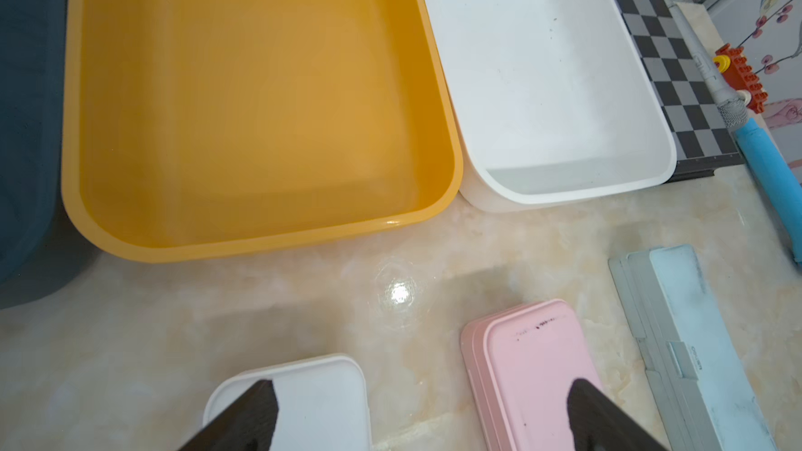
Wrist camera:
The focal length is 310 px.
In the wrist camera image, does the top pink case @ [523, 346] need to be moved right or left to be at the yellow tray @ [260, 121]? Left.
Would the fingertips stop short of being level with the yellow tray @ [260, 121] if the gripper moved 0.1 m the way it points? Reply YES or NO. YES.
In the picture, does the path from the yellow tray @ [260, 121] to the top pink case @ [523, 346] go down or up? Down.
